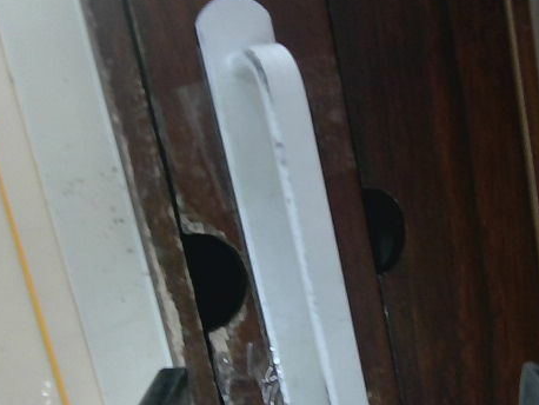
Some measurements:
The white handle at column 264, row 119 sideways from the fingers: how far?
Answer:
Left by 1.2 inches.
How far is the white handle at column 264, row 119 in front of your fingers, counting only the direction they point?
Answer:
2.1 inches.
